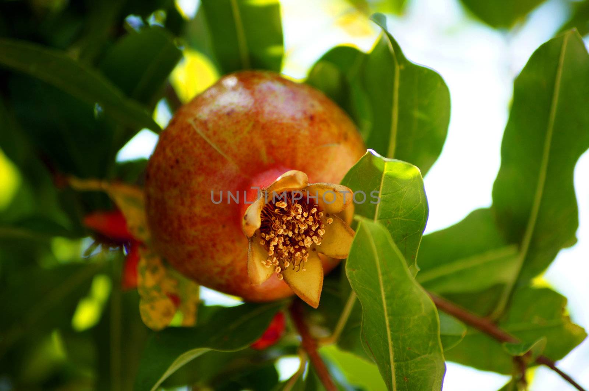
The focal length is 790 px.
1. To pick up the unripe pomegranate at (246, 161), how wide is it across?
2.3 inches or so.
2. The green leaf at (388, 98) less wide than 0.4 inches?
no
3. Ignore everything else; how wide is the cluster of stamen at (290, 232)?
Approximately 0.8 inches.
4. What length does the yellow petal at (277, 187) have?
Maybe 0.8 inches.
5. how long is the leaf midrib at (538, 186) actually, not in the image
I make the leaf midrib at (538, 186) about 3.4 inches.
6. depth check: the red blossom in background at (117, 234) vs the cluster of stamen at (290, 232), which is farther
I'd go with the red blossom in background.
